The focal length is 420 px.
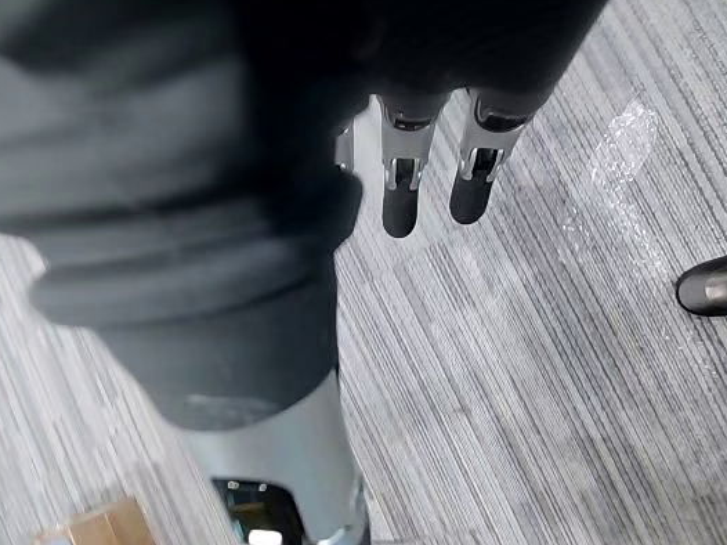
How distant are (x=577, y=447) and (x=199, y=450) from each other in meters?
0.669

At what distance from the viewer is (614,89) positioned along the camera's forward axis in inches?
22.22

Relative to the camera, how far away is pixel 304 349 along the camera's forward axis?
7.9cm

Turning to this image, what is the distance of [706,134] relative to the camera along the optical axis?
540 millimetres

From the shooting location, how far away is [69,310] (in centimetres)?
7.4

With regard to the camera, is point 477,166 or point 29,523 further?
point 29,523

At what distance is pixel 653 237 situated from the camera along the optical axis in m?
0.562

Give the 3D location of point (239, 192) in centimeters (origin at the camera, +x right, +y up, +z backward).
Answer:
(-1.6, 1.0, -5.6)

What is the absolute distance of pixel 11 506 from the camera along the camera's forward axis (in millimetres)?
1521

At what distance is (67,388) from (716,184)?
1502 millimetres

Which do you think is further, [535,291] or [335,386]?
[535,291]

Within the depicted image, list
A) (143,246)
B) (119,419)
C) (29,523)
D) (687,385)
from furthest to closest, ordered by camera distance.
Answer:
1. (29,523)
2. (119,419)
3. (687,385)
4. (143,246)

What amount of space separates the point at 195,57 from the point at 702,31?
0.722m

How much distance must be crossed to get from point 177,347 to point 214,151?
3.9 cm

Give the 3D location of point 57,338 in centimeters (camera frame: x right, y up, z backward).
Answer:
(-85.4, -18.4, -116.9)

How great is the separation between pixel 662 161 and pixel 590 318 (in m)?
0.228

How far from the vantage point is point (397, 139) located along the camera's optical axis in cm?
15.3

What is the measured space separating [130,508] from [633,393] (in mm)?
1161

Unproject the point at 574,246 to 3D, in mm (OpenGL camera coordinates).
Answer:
(302, 37, -600)

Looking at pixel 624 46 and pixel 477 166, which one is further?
pixel 624 46

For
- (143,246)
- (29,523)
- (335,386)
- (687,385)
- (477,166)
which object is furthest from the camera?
(29,523)

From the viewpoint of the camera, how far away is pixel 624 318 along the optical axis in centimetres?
57.3

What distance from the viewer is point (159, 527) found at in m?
0.990
